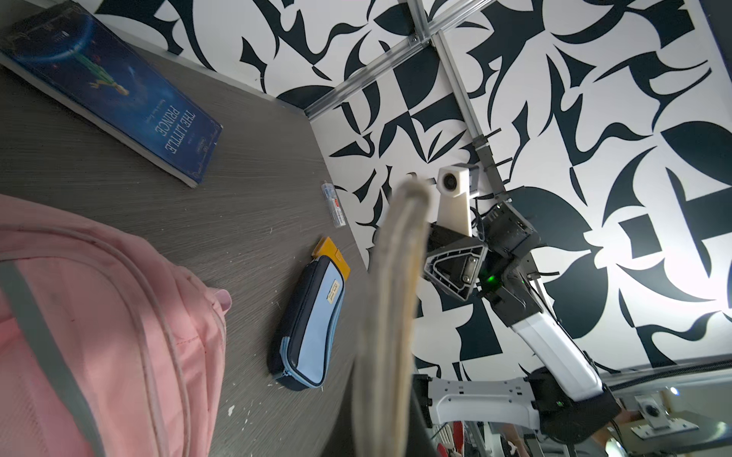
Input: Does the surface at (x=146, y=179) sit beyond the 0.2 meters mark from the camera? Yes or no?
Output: yes
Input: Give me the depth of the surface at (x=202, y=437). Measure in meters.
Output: approx. 0.246 meters
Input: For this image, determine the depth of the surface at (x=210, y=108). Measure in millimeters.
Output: approx. 474 millimeters
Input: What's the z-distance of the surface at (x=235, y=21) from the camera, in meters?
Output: approx. 0.474 meters
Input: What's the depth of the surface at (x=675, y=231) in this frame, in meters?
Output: approx. 0.607 meters
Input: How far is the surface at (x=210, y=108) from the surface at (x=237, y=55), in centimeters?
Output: approx. 14.8 centimeters
